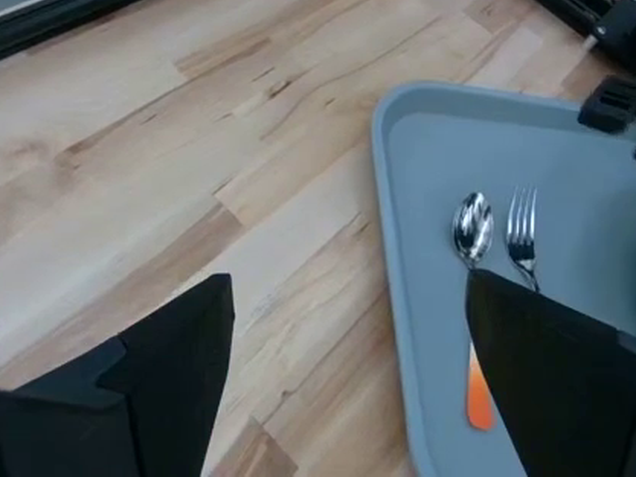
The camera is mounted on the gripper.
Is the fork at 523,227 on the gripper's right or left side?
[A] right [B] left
A
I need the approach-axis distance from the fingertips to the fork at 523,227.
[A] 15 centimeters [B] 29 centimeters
B
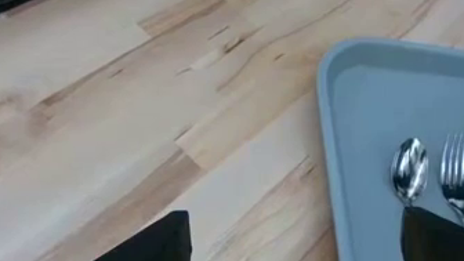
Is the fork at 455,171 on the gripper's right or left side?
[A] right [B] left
A
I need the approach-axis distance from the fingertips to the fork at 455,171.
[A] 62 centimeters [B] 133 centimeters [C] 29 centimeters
C
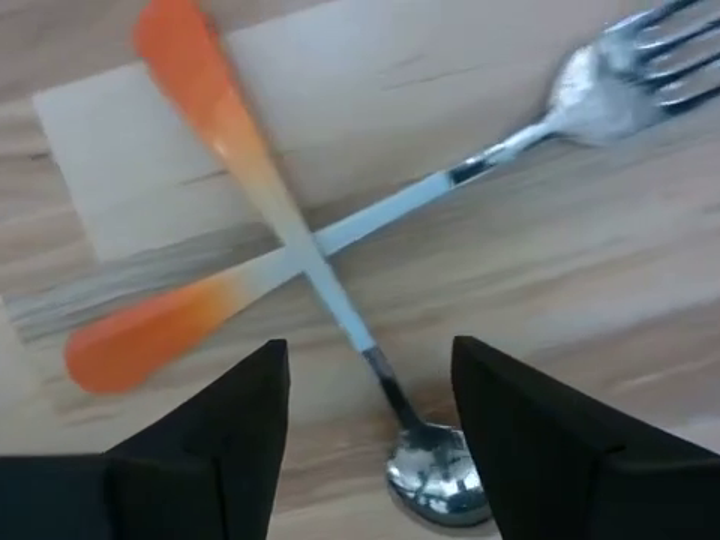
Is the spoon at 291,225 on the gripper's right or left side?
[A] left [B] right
A
